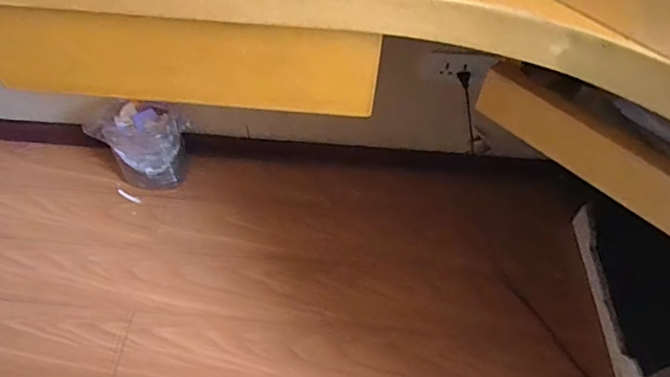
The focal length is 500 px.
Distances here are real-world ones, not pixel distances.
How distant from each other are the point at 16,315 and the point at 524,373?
1.07 meters

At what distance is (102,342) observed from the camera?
3.349 ft

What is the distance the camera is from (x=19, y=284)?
44.38 inches

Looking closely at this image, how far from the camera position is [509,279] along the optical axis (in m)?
1.08

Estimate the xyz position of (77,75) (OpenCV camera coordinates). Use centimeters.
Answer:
(-26.8, -11.8, 51.5)

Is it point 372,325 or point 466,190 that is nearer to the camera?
point 372,325

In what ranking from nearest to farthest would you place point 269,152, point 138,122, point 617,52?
point 617,52, point 138,122, point 269,152

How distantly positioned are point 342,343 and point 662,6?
0.82 m

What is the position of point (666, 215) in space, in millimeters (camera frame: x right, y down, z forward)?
(304, 25, 455)

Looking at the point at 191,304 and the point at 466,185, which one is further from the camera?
the point at 466,185

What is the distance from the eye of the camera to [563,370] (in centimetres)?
98.5

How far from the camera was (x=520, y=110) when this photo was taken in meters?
0.51

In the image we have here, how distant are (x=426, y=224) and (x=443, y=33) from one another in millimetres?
778

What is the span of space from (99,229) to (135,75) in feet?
2.57

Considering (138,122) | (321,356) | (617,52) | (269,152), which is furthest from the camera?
(269,152)

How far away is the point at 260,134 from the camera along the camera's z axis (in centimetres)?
123.4

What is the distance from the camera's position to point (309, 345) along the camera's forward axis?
3.332 feet

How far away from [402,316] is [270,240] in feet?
1.13

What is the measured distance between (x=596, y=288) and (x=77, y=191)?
1.24 meters

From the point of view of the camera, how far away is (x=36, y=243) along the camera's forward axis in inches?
46.77

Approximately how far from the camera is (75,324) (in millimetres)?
1050

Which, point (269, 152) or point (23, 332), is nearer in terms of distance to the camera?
point (23, 332)

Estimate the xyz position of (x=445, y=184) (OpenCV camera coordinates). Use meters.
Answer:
(0.268, -0.009, 1.201)
